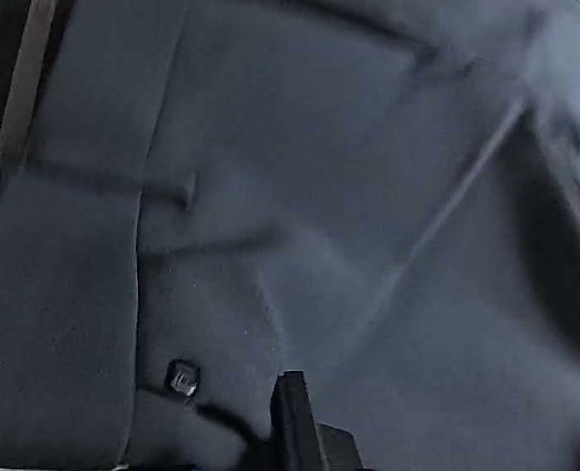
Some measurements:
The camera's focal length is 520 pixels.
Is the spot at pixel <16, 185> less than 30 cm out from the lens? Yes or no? Yes.
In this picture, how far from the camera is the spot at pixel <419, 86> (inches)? About 9.4 in.
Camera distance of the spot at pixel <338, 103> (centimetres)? About 21.2 cm.
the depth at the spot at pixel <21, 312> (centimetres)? About 12.2 cm.
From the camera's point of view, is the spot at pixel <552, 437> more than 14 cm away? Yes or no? Yes.
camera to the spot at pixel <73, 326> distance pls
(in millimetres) About 124 mm.
